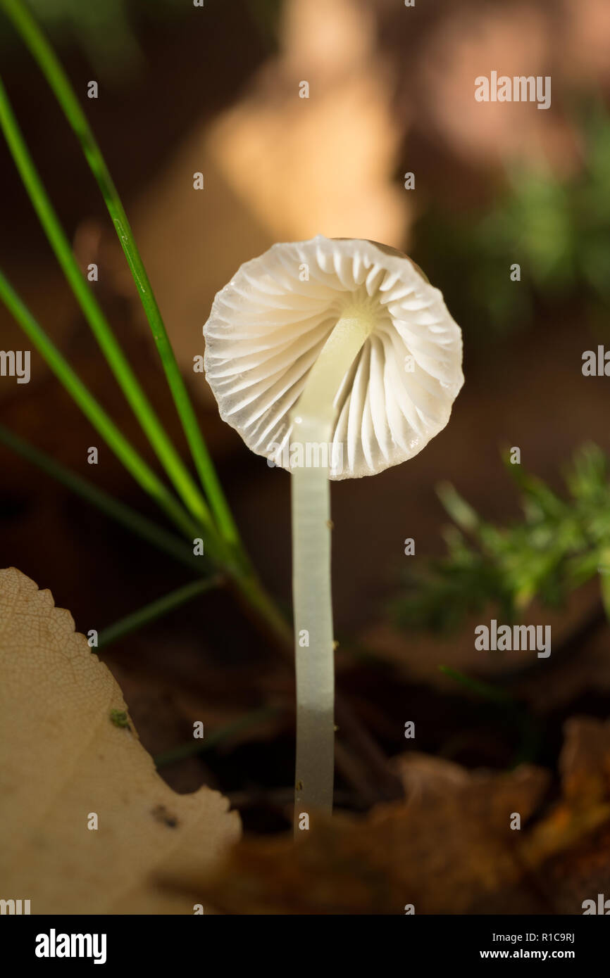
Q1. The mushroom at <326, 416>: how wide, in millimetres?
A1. 16 mm

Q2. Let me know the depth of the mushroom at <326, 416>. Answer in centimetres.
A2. 9.0 cm

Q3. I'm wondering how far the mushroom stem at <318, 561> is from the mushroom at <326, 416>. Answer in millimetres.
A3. 10 mm

